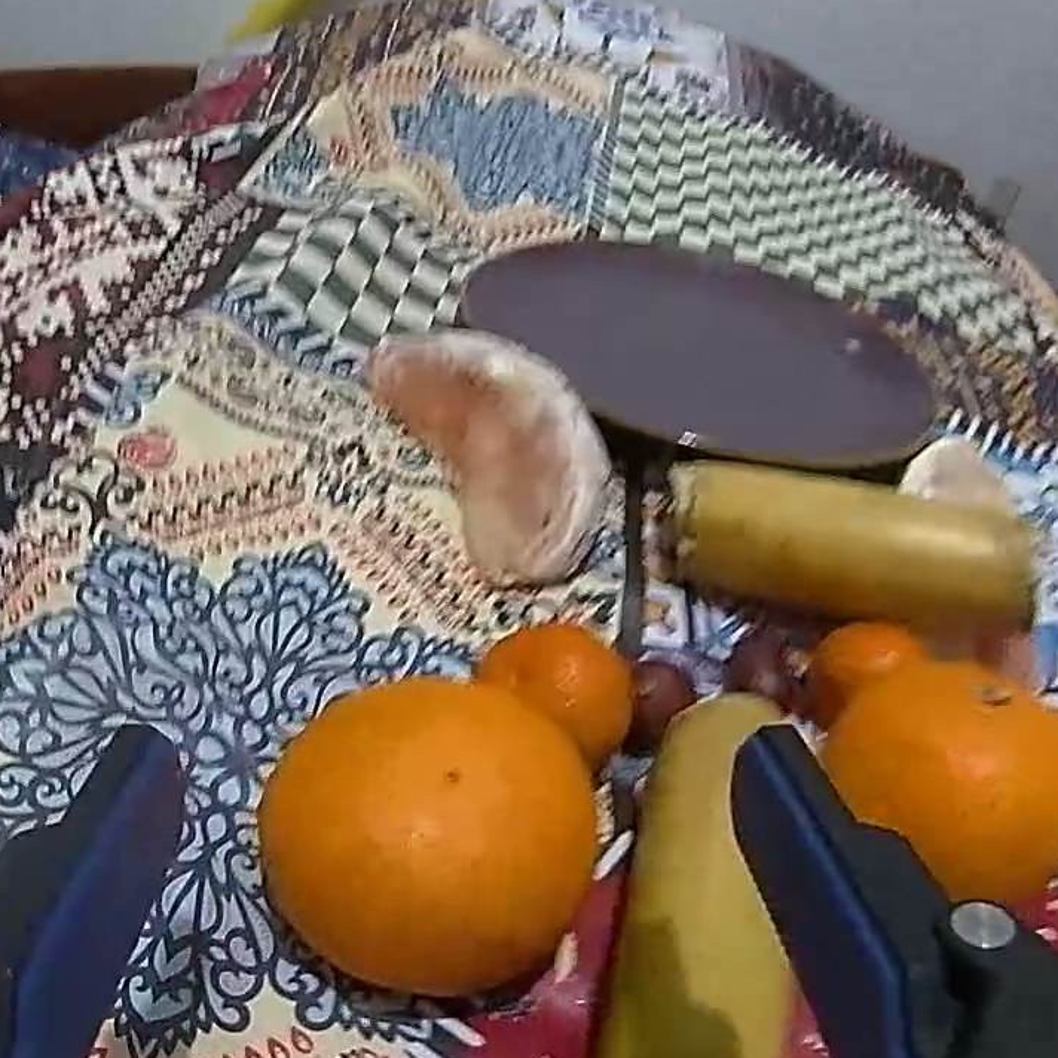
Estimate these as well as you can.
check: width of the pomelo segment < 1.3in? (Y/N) N.
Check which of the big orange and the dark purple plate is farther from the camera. dark purple plate
